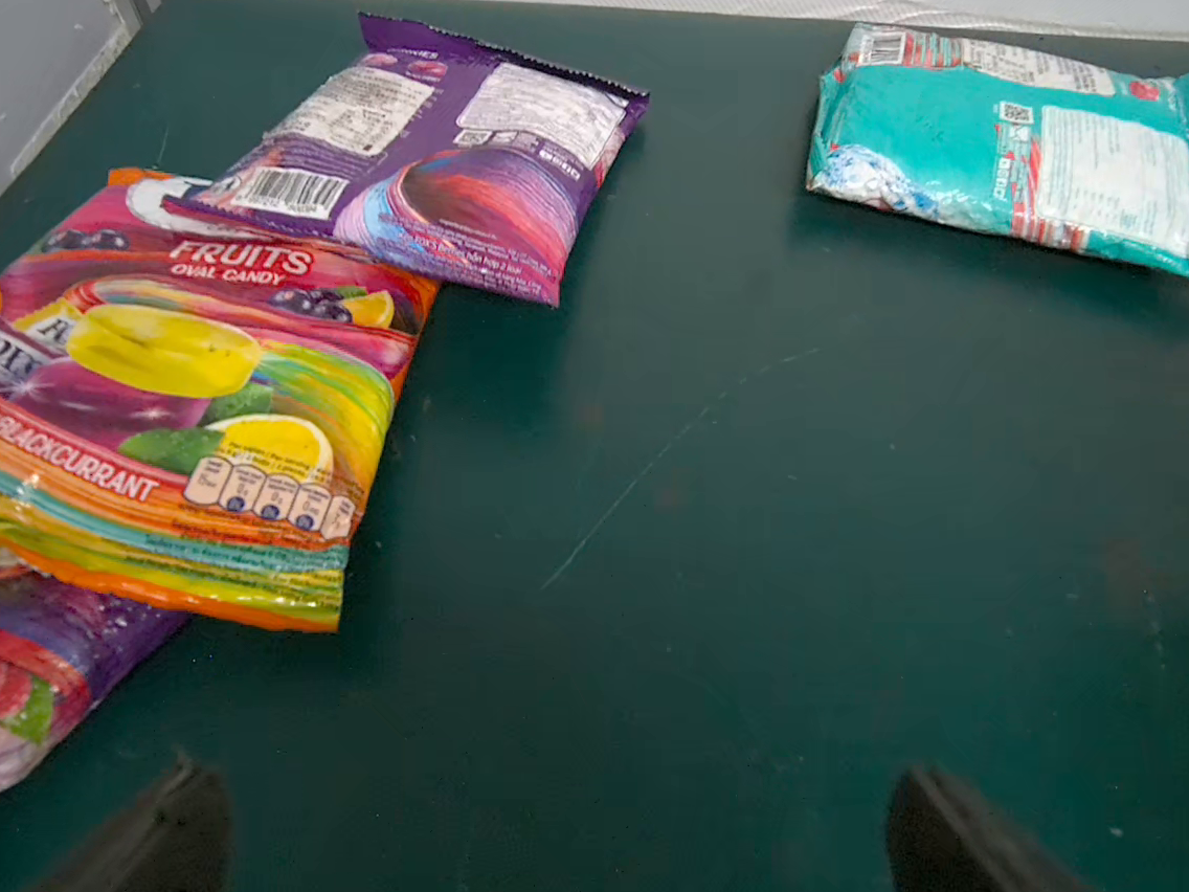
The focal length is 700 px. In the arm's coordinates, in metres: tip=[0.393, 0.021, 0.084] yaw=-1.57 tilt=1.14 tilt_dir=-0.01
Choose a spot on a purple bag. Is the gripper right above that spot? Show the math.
Purple bag: at (438, 171)
Spot straight below the gripper: (559, 883)
Error right in the picture ≈ -0.042 m
Error up in the picture ≈ 0.199 m
Picture right, in the arm's axes = (cos(yaw), sin(yaw)) = (cos(-1.57), sin(-1.57)) = (0.001, -1.000)
Picture up, in the arm's axes = (-sin(yaw), cos(yaw)) = (1.000, 0.001)
Move = error right · picture right + error up · picture up = -0.042 · (0.001, -1.000) + 0.199 · (1.000, 0.001) = (0.199, 0.042) m
New position = tip + move = (0.393, 0.021) + (0.199, 0.042) = (0.592, 0.063) m
Distance to move = √(0.199² + 0.042²) = 0.203 m
Lined up (within 0.02 m)? 0.203 ≥ 0.02, so no
